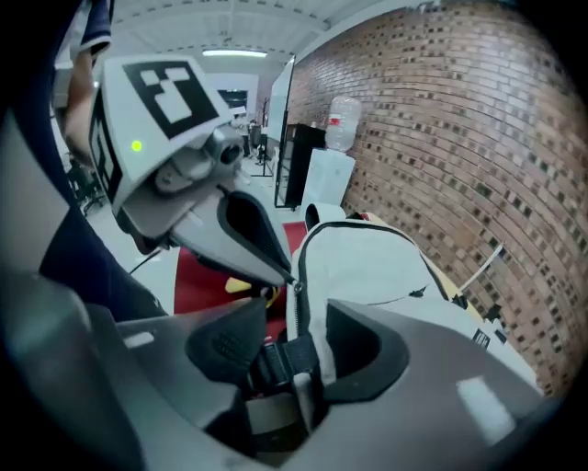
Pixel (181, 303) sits 7 in from the camera.
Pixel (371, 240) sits 9 in from the camera.
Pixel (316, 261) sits 7 in from the camera.
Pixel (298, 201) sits 71 in from the camera.
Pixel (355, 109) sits 31 in from the camera.
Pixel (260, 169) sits 117 in from the camera.
